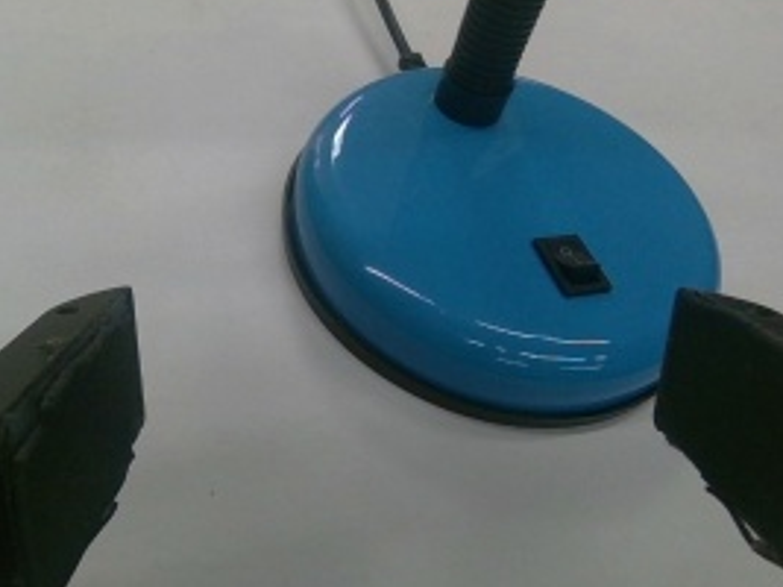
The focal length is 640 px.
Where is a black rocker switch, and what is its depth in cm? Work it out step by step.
Pixel: (567, 262)
Edges: (555, 237), (590, 295)
Span in pixels = √((590 − 555)² + (295 − 237)²) = 68 px
Physical span ≈ 2.0 cm
Depth = focal length × physical span / span in pixels = 640 × 2.0 / 68 = 18.8 cm
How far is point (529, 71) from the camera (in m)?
0.287
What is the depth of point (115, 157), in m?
0.215
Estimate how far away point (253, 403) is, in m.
0.166
